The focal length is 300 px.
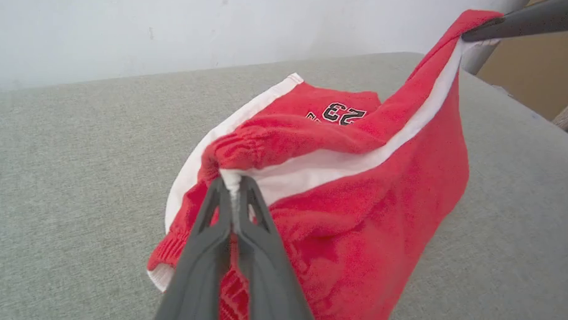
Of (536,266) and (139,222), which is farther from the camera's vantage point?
(536,266)

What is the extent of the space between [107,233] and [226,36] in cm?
46.0

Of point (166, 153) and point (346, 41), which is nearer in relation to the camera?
point (166, 153)

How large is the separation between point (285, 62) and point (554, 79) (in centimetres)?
89.3

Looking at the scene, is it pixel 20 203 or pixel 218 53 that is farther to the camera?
pixel 218 53

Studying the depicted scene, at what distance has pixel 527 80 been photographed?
3.223ft

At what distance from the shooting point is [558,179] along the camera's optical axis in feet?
1.33

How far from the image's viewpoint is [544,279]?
0.28 metres

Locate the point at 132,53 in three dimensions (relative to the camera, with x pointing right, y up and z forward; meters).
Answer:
(-0.258, 0.182, 0.488)

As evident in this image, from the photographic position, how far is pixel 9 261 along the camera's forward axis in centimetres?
16.1

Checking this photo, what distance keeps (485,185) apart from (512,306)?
149 millimetres

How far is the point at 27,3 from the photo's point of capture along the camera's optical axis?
14.38 inches

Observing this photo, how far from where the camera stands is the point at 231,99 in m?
0.35

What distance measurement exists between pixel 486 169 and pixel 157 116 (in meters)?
0.39

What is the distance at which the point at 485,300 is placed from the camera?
241mm

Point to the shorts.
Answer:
[357,199]

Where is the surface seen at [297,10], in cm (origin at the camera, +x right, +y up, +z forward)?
(2.4, 28.9, 59.8)

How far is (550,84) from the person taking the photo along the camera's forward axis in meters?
0.94
